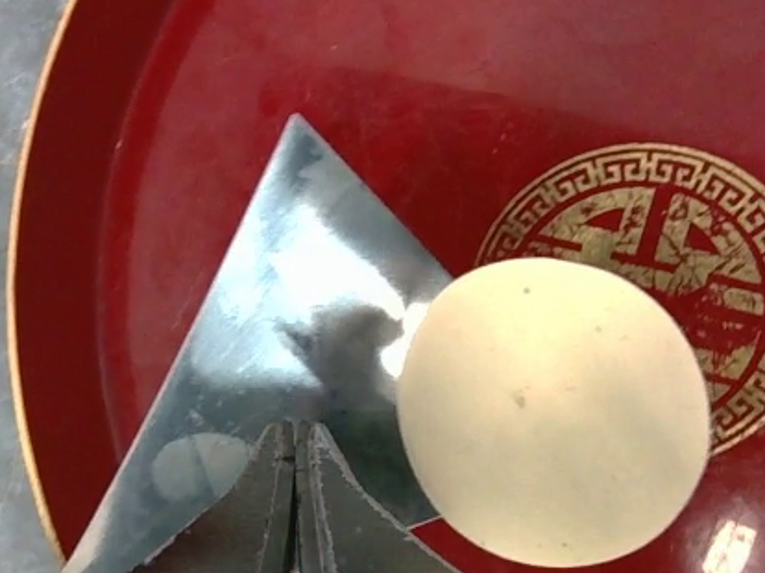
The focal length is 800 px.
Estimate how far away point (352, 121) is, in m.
0.195
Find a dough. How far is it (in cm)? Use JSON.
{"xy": [551, 387], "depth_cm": 13.5}
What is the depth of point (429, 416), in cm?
14.4
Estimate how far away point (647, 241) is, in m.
0.169
